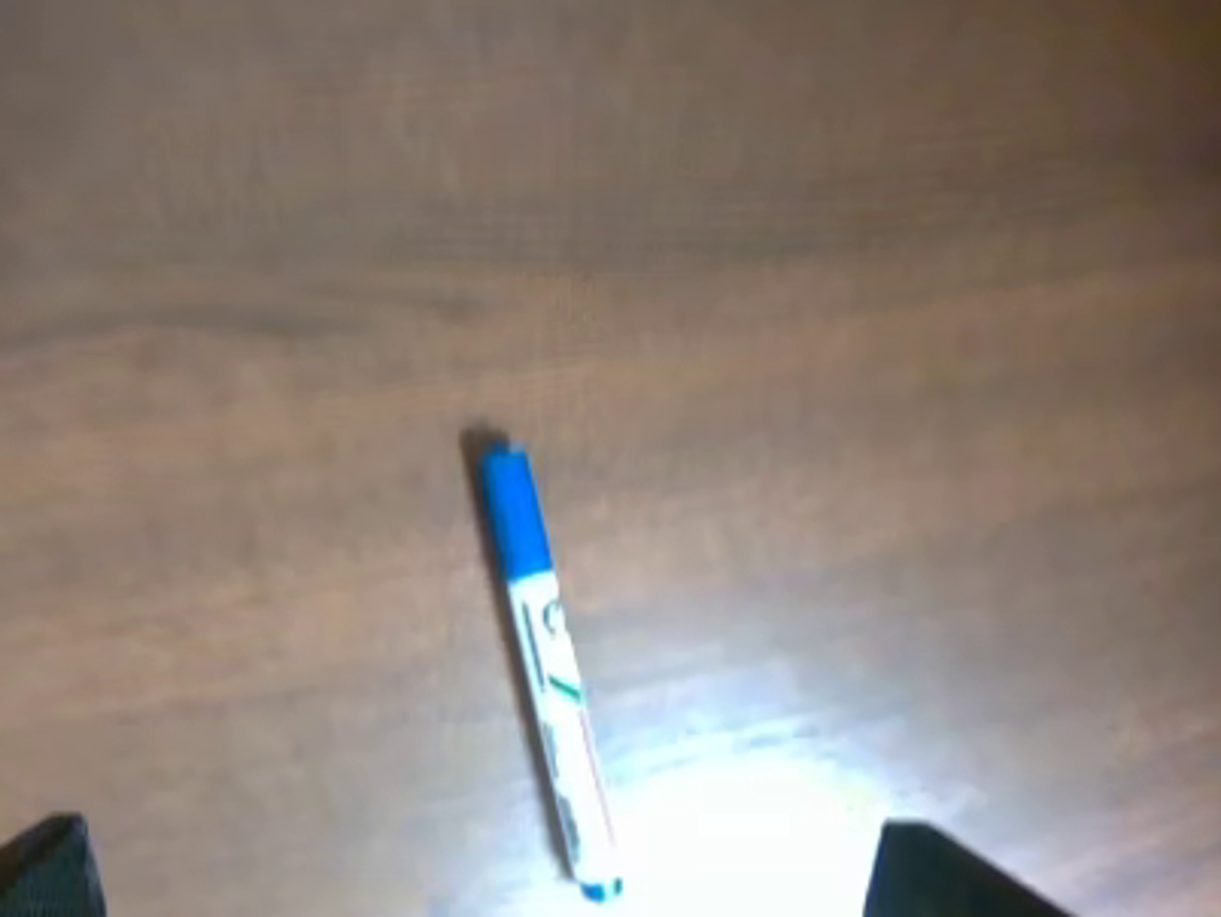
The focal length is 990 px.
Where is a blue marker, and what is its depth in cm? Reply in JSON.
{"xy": [548, 666], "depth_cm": 29.4}
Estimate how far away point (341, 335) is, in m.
0.295
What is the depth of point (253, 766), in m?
0.286
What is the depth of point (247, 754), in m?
0.286
